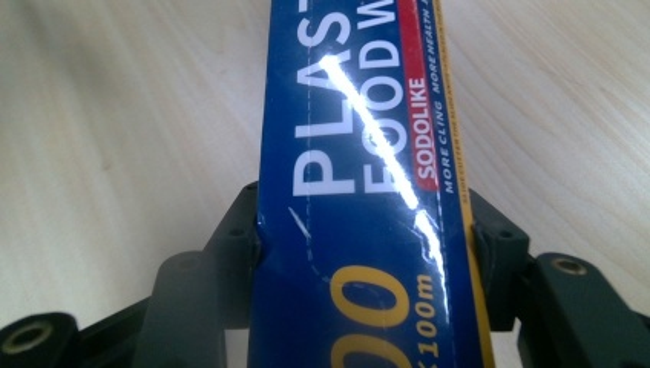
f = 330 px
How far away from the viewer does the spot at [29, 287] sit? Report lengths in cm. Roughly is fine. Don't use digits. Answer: sixteen centimetres
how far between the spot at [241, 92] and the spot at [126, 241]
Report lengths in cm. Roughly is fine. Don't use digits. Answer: ten centimetres
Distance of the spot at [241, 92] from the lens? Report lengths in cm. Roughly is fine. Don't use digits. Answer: nineteen centimetres
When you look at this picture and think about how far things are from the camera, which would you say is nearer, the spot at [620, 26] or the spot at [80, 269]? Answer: the spot at [80, 269]
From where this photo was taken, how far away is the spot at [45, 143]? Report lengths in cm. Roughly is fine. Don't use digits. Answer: eighteen centimetres
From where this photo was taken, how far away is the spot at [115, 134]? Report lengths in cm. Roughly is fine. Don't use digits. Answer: nineteen centimetres
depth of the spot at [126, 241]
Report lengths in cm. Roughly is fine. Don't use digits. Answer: seventeen centimetres
